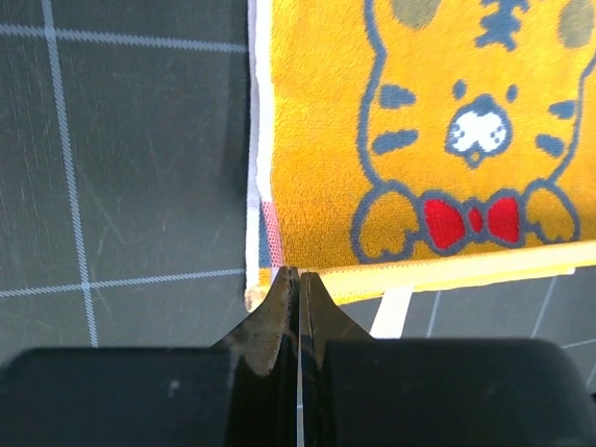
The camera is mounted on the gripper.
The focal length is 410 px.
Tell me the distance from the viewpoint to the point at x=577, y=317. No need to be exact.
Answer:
Approximately 34 centimetres.
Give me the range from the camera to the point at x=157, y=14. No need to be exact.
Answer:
Approximately 16 centimetres.
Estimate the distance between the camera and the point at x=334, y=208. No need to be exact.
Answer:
Approximately 20 centimetres.
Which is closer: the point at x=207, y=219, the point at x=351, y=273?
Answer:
The point at x=351, y=273.
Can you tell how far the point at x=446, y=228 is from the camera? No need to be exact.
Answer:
Approximately 22 centimetres.
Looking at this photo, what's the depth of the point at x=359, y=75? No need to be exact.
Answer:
Approximately 19 centimetres.
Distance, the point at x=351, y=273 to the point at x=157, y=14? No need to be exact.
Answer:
Approximately 13 centimetres.
